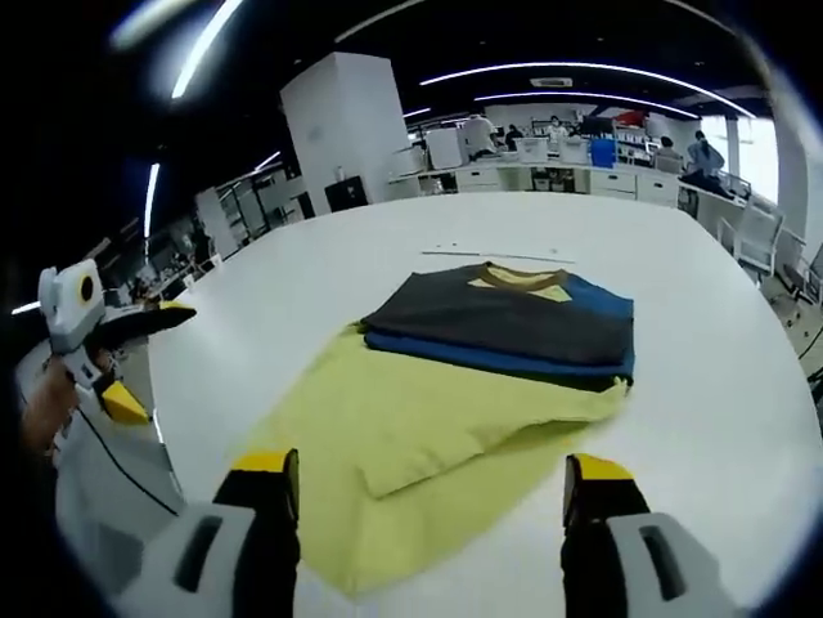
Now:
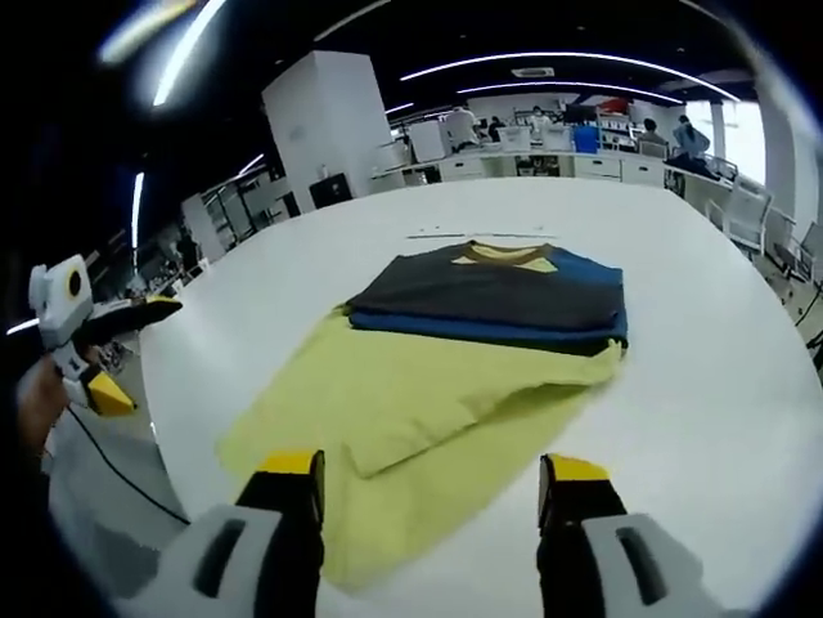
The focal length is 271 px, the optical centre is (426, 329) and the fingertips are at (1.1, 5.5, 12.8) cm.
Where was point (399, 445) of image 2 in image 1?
[408, 470]
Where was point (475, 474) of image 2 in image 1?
[478, 501]
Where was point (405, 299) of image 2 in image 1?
[421, 322]
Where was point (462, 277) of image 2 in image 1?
[477, 302]
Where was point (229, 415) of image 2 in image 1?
[241, 426]
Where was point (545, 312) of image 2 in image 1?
[557, 344]
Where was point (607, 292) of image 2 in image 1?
[618, 326]
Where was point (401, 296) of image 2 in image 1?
[417, 319]
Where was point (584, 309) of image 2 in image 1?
[594, 343]
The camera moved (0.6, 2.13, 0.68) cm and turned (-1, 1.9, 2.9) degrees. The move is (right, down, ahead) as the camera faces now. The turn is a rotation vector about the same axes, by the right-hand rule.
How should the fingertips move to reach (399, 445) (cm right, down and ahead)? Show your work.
Same point in image 1: (408, 470)
Lens distortion: too large to triangulate
Estimated depth ≈ 18.0 cm
Right of the camera ≈ -2.0 cm
Down from the camera ≈ 8.3 cm
Offset = (right, down, depth) - fingertips = (-2.0, 8.3, 18.0) - (1.1, 5.5, 12.8) = (-3.1, 2.8, 5.2) cm
If I closed now, would that point be between the fingertips? no
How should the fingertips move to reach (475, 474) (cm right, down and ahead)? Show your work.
Same point in image 1: (478, 501)
Lens distortion: too large to triangulate
Estimated depth ≈ 15.1 cm
Right of the camera ≈ 3.1 cm
Down from the camera ≈ 9.1 cm
Offset = (right, down, depth) - fingertips = (3.1, 9.1, 15.1) - (1.1, 5.5, 12.8) = (2.0, 3.6, 2.3) cm
If I closed now, would that point be between the fingertips? no
